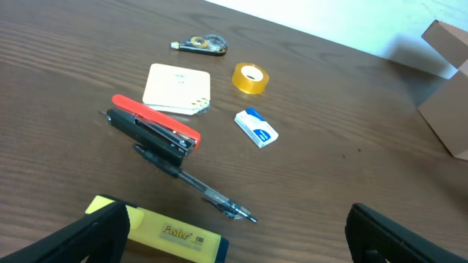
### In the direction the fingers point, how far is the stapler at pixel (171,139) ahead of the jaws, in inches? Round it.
Approximately 6 inches.

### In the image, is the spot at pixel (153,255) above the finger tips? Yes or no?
No.

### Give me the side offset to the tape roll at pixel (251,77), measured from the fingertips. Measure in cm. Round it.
2 centimeters to the right.

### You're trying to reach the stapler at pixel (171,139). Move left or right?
Left.

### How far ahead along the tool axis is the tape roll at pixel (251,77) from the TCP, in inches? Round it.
Approximately 11 inches.

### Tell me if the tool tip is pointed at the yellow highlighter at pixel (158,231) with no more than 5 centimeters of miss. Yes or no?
No.

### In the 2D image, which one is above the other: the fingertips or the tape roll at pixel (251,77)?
The tape roll at pixel (251,77).

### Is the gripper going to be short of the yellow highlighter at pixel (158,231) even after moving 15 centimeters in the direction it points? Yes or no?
No.

